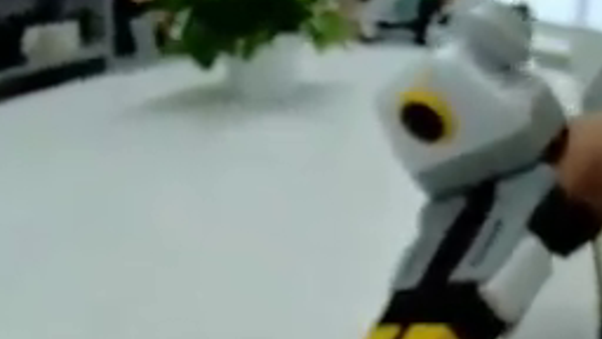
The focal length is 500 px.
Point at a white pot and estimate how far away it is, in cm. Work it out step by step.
Position in the image: (266, 76)
Endpoints: (230, 87), (300, 60)
Span in the image = √((300 - 230)² + (87 - 60)²) = 75 px
Actual span ≈ 14.3 cm
Distance = focal length · actual span / span in the image = 500 · 14.3 / 75 = 95.3 cm
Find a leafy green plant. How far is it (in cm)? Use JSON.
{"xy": [229, 5], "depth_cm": 78.0}
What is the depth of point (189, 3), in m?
0.782
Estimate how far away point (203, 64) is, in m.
0.868
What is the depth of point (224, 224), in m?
0.456
